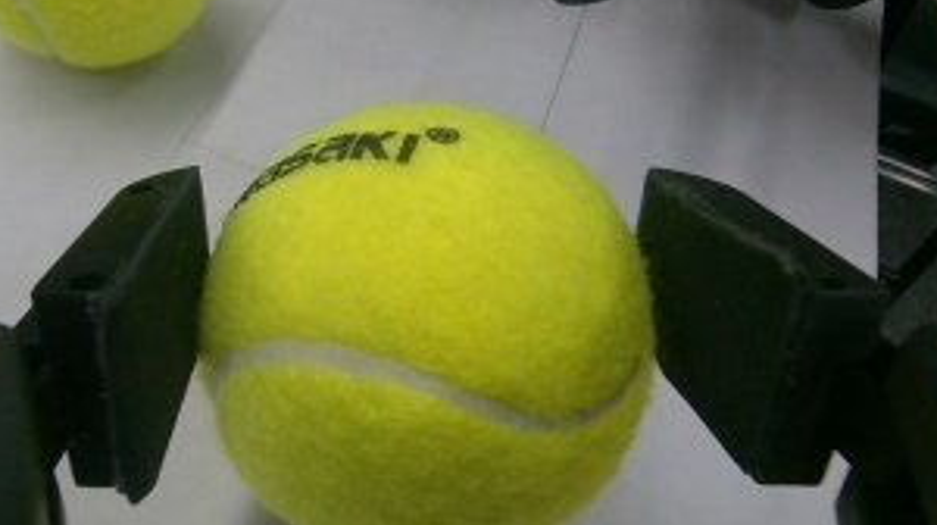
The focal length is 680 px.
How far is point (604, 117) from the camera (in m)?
0.22
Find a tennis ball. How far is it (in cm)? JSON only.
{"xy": [426, 329], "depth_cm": 7.7}
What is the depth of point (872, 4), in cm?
26.3
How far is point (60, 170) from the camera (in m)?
0.18
